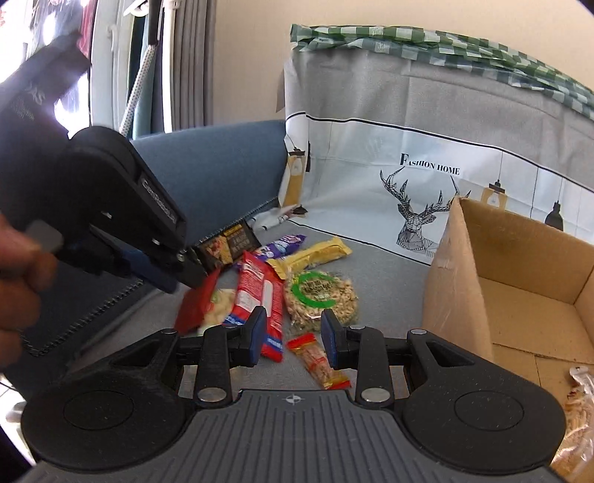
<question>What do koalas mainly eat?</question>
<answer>Koalas mainly eat eucalyptus leaves.</answer>
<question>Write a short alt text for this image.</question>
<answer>A black gripper faces a pile of packaged snacks on a grey surface, with an open cardboard box to the right.</answer>
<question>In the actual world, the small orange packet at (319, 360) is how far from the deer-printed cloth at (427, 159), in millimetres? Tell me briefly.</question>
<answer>The distance is about 449 mm.</answer>
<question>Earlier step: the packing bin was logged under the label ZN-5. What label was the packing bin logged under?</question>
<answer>ZN-5</answer>
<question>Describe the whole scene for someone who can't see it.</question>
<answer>Several colourful snack packets lie in a loose pile on a grey surface, with a black two-jawed gripper in the foreground. An open cardboard box stands on the right, and a hand with a black device comes in from the left. Behind them are a blue padded surface and a hanging cloth with a printed picture.</answer>
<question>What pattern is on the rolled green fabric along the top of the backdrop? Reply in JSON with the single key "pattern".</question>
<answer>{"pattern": "checked"}</answer>
